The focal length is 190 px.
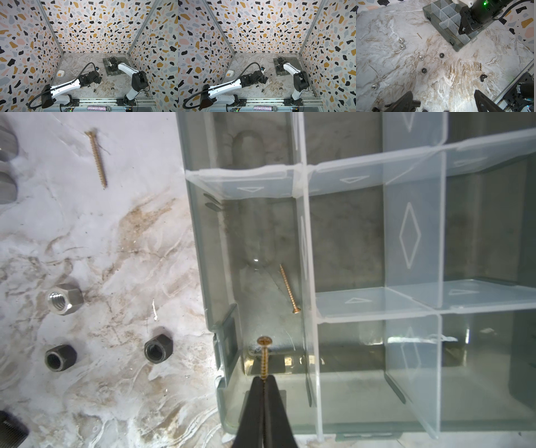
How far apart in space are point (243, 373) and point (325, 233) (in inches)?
5.29

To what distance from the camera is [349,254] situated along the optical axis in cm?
14.9

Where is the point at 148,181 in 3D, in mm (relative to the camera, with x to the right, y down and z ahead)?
(-96, -76, 157)

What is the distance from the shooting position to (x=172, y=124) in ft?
0.487

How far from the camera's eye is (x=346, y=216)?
0.477 ft

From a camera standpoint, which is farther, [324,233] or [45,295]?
[45,295]

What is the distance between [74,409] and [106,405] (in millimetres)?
40

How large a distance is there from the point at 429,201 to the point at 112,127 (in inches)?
9.04

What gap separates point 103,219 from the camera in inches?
6.53

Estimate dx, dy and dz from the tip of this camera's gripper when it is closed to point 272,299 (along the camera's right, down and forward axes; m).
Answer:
(0.007, -0.034, 0.066)

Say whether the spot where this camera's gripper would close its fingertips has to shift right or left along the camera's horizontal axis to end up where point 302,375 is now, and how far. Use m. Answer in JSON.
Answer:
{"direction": "right", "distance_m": 0.035}

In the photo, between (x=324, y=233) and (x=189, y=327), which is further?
(x=189, y=327)

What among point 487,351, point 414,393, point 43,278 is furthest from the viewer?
point 43,278

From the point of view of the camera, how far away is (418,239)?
4.19 inches

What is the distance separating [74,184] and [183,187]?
100 millimetres

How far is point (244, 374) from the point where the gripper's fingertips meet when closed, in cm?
8.7

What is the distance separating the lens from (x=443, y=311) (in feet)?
0.313

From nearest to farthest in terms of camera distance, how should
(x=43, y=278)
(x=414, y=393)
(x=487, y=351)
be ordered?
(x=414, y=393), (x=487, y=351), (x=43, y=278)

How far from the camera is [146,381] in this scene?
187 millimetres

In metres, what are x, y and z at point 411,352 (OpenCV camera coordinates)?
(0.095, 0.044, 0.122)

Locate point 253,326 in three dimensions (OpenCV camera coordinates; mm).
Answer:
(-10, 39, 166)

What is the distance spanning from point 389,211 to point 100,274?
24.8 cm

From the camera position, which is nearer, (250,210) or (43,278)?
(250,210)

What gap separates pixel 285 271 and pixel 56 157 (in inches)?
8.51

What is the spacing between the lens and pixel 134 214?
16.3 centimetres

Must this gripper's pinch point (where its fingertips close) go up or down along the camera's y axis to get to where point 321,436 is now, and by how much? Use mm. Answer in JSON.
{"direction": "down", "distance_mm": 34}

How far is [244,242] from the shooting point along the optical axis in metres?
0.156
